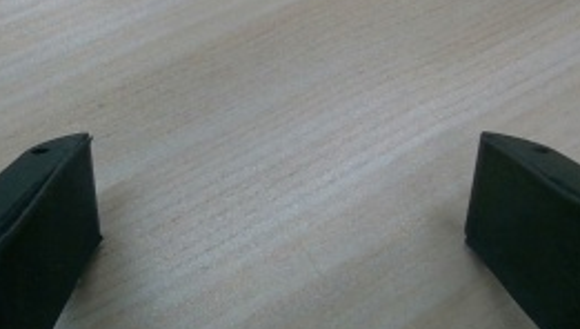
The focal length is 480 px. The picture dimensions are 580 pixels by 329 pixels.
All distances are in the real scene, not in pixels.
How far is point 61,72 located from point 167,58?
27mm

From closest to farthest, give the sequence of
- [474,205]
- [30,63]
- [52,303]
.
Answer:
1. [52,303]
2. [474,205]
3. [30,63]

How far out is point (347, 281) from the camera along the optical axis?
103 millimetres

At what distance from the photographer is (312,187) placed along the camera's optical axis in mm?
111

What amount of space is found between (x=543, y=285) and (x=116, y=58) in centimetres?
10.4

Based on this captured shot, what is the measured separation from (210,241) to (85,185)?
0.032 m

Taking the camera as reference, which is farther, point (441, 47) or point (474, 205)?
point (441, 47)

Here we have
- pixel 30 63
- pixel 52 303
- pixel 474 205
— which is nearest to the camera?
pixel 52 303

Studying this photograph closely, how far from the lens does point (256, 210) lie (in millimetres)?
108

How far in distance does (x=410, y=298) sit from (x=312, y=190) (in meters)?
0.030

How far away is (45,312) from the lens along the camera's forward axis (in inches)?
2.63

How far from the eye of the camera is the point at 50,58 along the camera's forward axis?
11.9cm

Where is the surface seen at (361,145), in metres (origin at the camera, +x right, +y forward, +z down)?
(0.017, 0.117, -0.005)

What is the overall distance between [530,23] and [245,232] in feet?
0.327

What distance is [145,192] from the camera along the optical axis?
0.350 ft

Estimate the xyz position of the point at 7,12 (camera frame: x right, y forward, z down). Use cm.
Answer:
(-7.8, 12.4, -4.2)

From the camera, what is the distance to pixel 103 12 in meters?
0.127

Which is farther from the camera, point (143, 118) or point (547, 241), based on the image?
point (143, 118)

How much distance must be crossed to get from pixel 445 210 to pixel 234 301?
0.051 m

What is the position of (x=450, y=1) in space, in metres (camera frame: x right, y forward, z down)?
(0.046, 0.139, -0.047)

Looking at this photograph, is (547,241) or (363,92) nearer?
(547,241)

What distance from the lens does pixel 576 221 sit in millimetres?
71

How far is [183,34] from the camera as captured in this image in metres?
0.126
